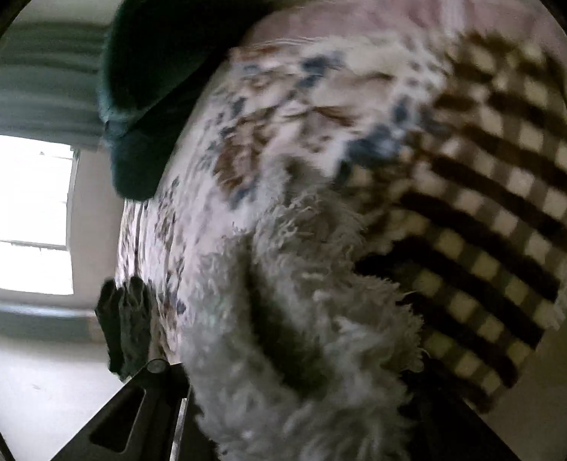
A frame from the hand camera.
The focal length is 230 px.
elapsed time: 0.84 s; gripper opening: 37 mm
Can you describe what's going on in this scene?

The view is tilted and shows a bed-like surface covered in floral and checkered fabric, with dark green soft items along one side. A fluffy gray cloth is bunched up close to the camera, near the dark gripper parts at the bottom edge. A bright window and a pale wall are visible on the left.

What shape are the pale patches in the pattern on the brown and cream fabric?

They are small squares, formed by crossing dark bands.

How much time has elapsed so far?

0.84 s

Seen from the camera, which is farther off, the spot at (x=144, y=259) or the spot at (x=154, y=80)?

The spot at (x=144, y=259).

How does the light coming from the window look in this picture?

The window is so bright that it looks washed out to white.

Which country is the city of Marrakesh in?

Marrakesh is in Morocco.

